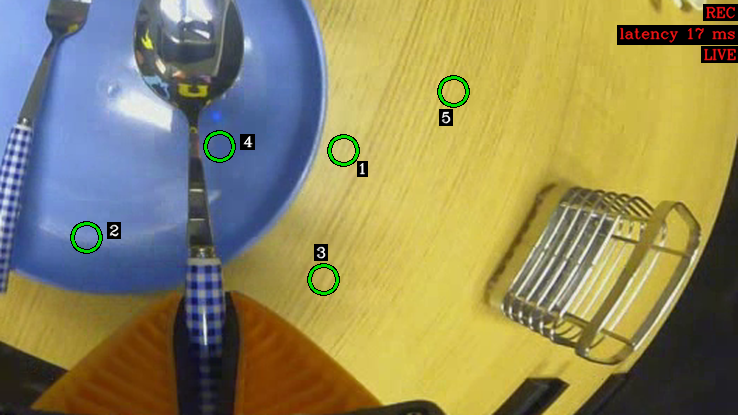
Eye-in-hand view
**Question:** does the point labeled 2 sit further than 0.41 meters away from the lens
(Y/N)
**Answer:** N.

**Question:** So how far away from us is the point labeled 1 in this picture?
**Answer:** 0.236 meters.

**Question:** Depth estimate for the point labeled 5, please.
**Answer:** 0.253 meters.

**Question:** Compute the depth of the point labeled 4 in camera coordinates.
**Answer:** 0.205 meters.

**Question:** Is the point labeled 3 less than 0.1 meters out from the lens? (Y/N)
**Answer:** N.

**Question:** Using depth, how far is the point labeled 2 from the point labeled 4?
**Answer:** 0.083 meters.

